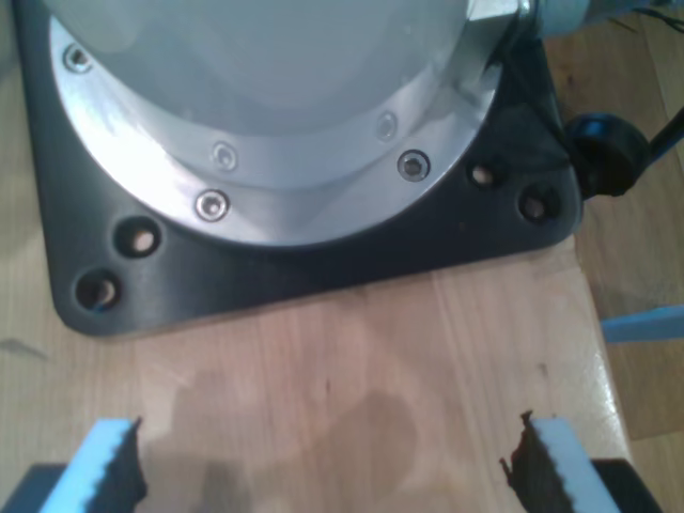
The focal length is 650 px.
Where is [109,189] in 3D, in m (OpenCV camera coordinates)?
(-0.064, -0.020, 0.179)

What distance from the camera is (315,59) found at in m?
0.081

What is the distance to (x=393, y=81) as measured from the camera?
94 millimetres

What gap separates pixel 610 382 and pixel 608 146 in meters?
0.065

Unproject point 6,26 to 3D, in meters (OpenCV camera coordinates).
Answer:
(-0.098, -0.068, 0.191)

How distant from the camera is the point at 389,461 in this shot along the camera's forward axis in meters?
0.176

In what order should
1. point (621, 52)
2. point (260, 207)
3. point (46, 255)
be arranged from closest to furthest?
point (260, 207), point (46, 255), point (621, 52)

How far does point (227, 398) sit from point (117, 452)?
63 mm

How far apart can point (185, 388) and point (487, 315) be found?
85mm

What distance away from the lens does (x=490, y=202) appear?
0.182 meters

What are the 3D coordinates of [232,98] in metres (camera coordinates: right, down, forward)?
(-0.016, -0.023, 0.092)

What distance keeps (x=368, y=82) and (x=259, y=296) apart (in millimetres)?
96

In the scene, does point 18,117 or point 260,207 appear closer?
point 260,207

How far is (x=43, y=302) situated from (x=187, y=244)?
0.046 m

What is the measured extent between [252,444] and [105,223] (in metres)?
0.072

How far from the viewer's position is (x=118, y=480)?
11.4 centimetres

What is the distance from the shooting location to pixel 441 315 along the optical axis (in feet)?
0.595

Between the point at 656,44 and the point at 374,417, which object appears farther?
the point at 656,44

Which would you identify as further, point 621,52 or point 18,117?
point 621,52

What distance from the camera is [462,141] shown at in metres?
0.167

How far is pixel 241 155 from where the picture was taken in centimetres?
11.6

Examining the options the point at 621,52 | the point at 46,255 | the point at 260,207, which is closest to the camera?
the point at 260,207

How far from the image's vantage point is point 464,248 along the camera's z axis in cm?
18.1
